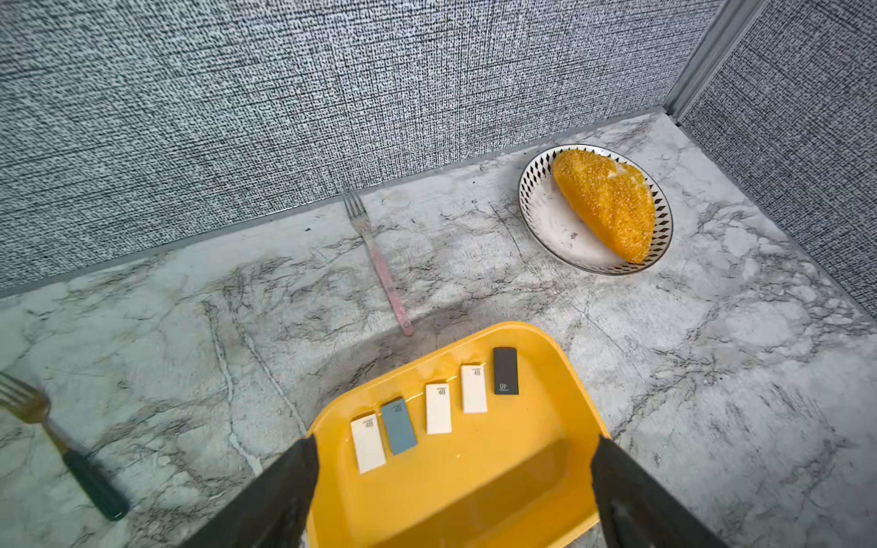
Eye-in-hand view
1. Which side would I find the pink-handled fork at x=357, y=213 on relative to my fingers, left or right? Reply in plain English.
Should be left.
2. side-to-side offset of the dark eraser at x=504, y=355 from fingertips
No need to be exact. Reply in plain English.
6 centimeters to the right or so.
3. Question for the scene: gripper goes 29 centimeters ahead in its facing direction — is the dark eraser at x=504, y=355 still beyond it? Return a boolean.
False
4. how far is the pink-handled fork in front of gripper along the direction its pointing
No need to be exact. Reply in plain English.
The pink-handled fork: 34 centimeters.
